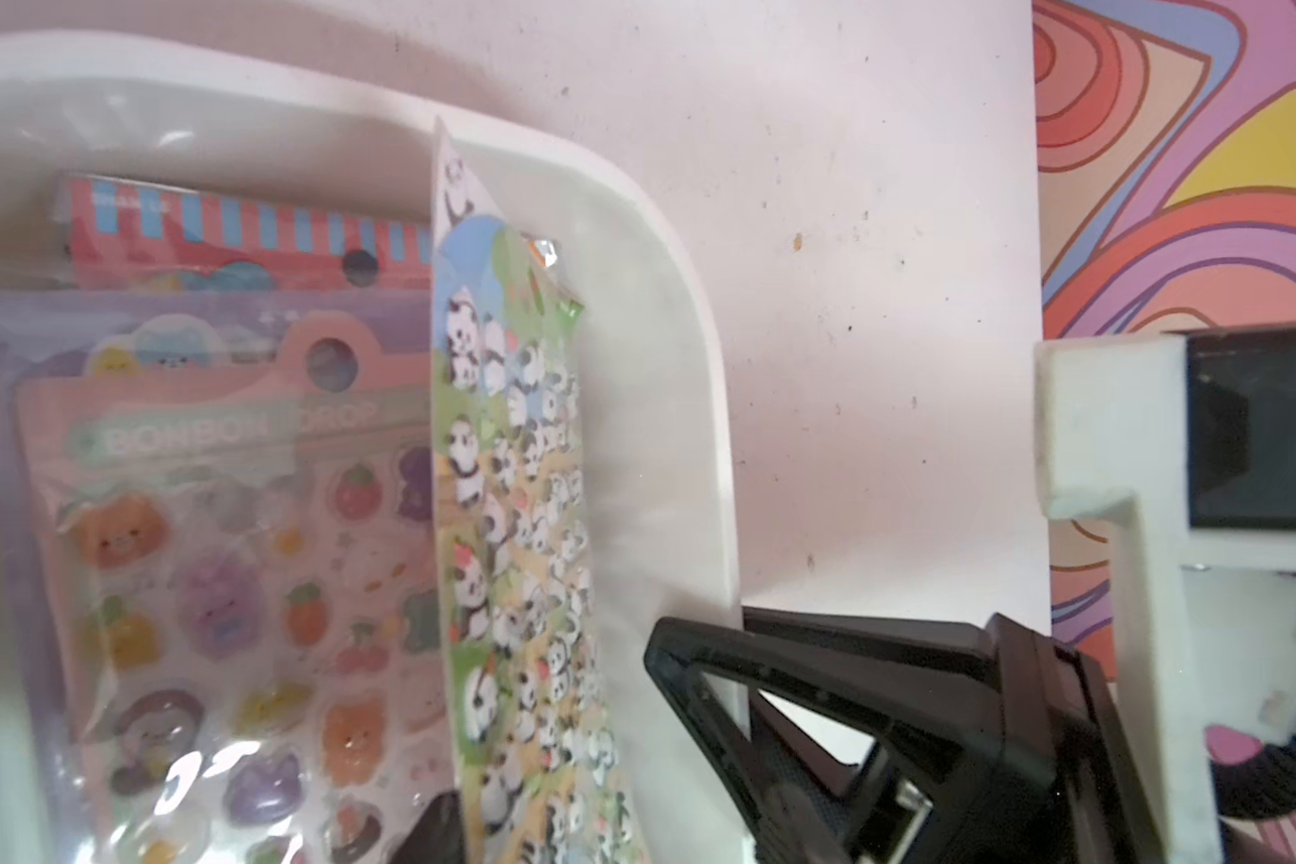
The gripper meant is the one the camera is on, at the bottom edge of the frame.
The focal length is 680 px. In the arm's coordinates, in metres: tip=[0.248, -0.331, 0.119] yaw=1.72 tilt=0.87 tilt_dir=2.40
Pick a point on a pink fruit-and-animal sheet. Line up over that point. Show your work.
Pink fruit-and-animal sheet: at (231, 586)
Where the gripper would land: (537, 788)
Offset right in the image ≈ -0.033 m
Offset up in the image ≈ 0.028 m
Image right, in the arm's axes = (cos(yaw), sin(yaw)) = (cos(1.72), sin(1.72)) = (-0.149, 0.989)
Image up, in the arm's axes = (-sin(yaw), cos(yaw)) = (-0.989, -0.149)
Move = offset right × image right + offset up × image up = -0.033 × (-0.149, 0.989) + 0.028 × (-0.989, -0.149) = (-0.023, -0.037) m
Target = tip + move = (0.248, -0.331) + (-0.023, -0.037) = (0.225, -0.368) m
Length of the move = √((-0.023)² + (-0.037)²) = 0.044 m
Lined up to begin with (within 0.02 m)? 0.044 ≥ 0.02, so no
